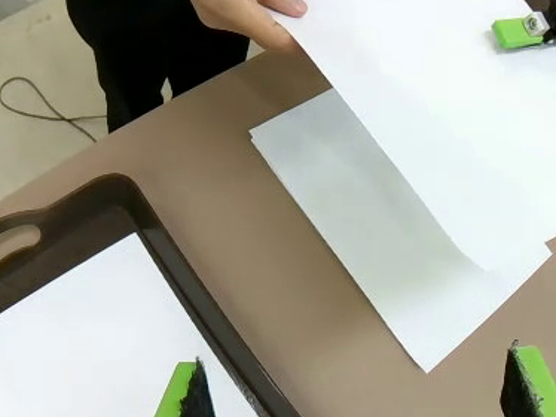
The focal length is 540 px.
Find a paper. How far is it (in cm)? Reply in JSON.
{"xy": [430, 294], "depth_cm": 53.4}
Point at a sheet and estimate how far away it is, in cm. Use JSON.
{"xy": [513, 155], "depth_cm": 35.9}
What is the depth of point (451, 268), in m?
0.549
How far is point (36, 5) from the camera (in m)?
1.545
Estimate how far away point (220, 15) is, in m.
0.336
